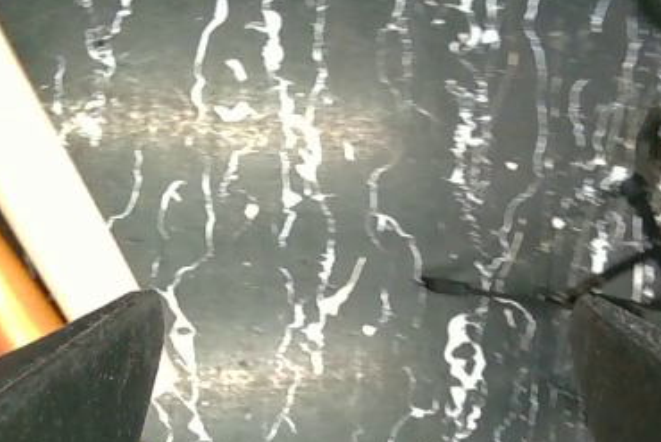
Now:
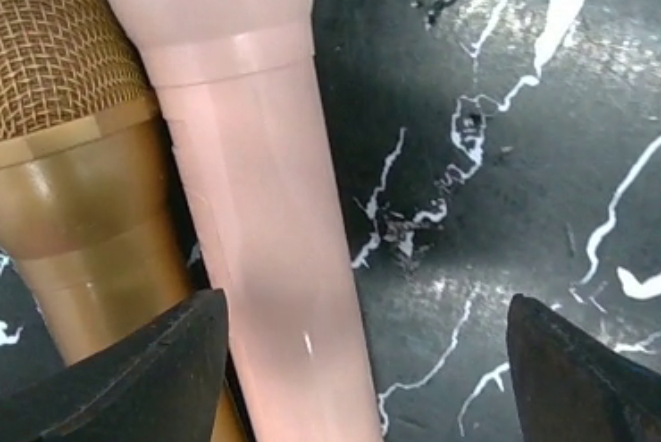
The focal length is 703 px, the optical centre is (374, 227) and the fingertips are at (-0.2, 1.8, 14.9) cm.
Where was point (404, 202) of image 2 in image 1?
[78, 99]
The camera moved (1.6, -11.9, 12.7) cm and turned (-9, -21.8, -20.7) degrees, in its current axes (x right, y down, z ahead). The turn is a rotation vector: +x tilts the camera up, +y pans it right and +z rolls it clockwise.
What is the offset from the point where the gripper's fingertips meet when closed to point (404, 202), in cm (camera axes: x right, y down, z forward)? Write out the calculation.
Same point in image 1: (78, 99)
Lens distortion: small
With the camera's turn undone = (78, 99) rotated by (9, 21.8, 20.7) degrees = (431, -54)
Parallax in y = -54 - 202 = -256 px
Pixels from centre = -54 - 227 = -281 px
Depth = (focal length * move down - pixels from centre * move ahead) / parallax = (703 * (-11.9) - (-281) * 12.7) / (-256) = (-8365.7 - (-3568.7)) / (-256) = -4797 / (-256) = 18.7 cm
Right of the camera = (x - centre x) * depth / focal length = (404 - 374) * 18.7 / 703 = 0.8 cm
Down from the camera = (y - centre y) * depth / focal length = (202 - 227) * 18.7 / 703 = -0.7 cm
From the fingertips = (right, down, depth) - fingertips = (0.8, -0.7, 18.7) - (-0.2, 1.8, 14.9) = (1.0, -2.5, 3.8) cm
Between the fingers? no
